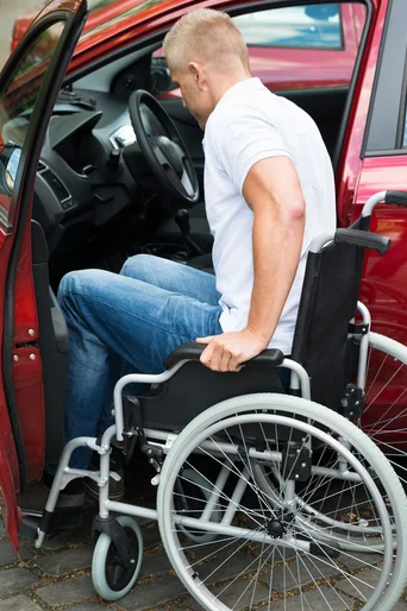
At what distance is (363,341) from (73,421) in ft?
3.00

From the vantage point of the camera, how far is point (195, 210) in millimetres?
4933

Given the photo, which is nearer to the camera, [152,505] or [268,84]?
[152,505]

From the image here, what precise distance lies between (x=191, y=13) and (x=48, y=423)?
1.24 m

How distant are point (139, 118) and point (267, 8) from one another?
0.73 metres

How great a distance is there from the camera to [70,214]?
4135 mm

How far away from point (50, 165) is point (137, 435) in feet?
4.63

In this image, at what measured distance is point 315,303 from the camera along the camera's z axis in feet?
9.24

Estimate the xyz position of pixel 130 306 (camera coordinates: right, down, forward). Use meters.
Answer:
(-0.21, 0.00, 3.11)

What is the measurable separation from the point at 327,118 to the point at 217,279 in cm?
222

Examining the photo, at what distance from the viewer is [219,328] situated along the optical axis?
305cm

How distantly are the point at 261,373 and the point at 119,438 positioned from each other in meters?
0.48

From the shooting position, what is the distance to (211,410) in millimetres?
2826

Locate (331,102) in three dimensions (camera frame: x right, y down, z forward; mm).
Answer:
(609, -966, 5160)

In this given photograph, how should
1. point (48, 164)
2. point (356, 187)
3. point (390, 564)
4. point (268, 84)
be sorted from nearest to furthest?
point (390, 564) < point (356, 187) < point (48, 164) < point (268, 84)

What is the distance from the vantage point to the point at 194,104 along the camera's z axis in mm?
3042

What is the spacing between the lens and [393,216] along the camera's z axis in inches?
127

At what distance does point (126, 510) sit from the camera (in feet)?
10.2

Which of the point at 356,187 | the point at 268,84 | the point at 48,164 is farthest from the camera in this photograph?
the point at 268,84

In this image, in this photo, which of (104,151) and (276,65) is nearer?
(104,151)

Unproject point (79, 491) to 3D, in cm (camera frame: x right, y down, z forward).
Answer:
(-39, 59, 340)

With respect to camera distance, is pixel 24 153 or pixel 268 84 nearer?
pixel 24 153

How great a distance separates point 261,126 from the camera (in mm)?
2827
